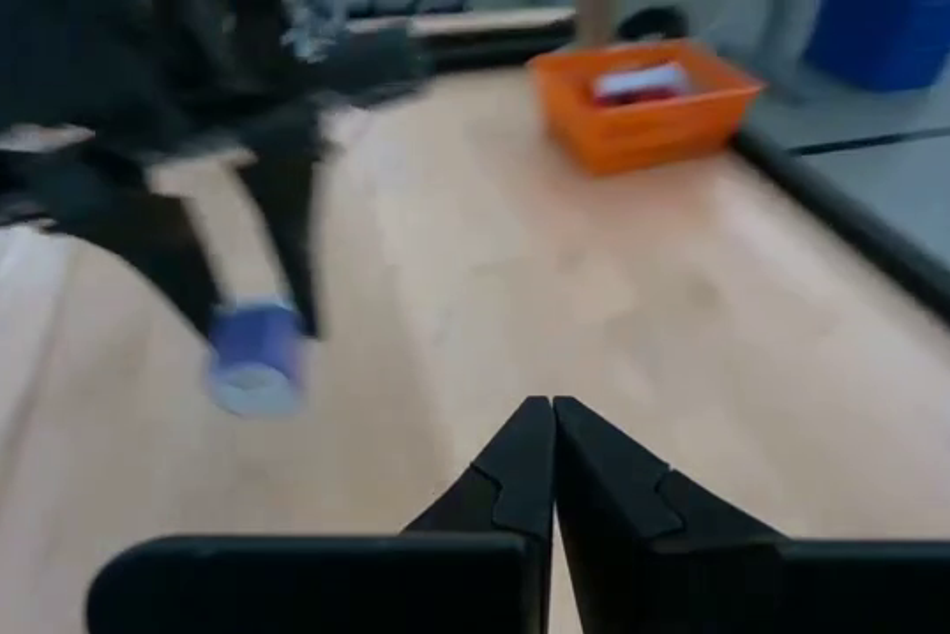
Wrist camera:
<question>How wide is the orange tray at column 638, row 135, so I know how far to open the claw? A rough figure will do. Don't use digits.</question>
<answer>sixteen centimetres</answer>
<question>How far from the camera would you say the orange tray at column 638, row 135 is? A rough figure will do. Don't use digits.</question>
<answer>forty-three centimetres</answer>
